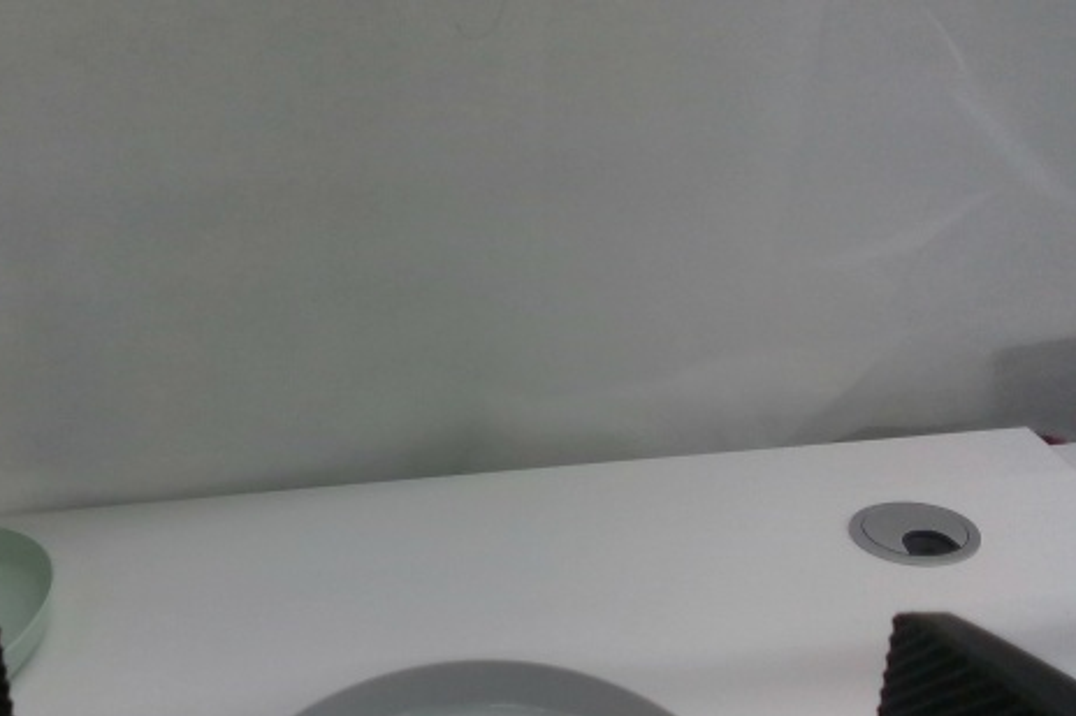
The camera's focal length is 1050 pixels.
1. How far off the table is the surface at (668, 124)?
Its height is 7.2 inches.
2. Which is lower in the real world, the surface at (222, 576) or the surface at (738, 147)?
It's the surface at (222, 576).
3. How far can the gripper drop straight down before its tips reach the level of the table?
The drop is 7.4 inches.
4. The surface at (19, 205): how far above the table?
Its height is 7.0 inches.
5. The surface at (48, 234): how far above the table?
Its height is 6.4 inches.
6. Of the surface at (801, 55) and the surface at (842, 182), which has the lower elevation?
The surface at (842, 182) is lower.
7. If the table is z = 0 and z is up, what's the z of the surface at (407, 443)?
It's 0.6 inches up.
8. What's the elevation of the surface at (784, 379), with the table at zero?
It's 1.1 inches up.
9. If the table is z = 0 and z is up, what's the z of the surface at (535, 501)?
Its height is 0.0 inches.
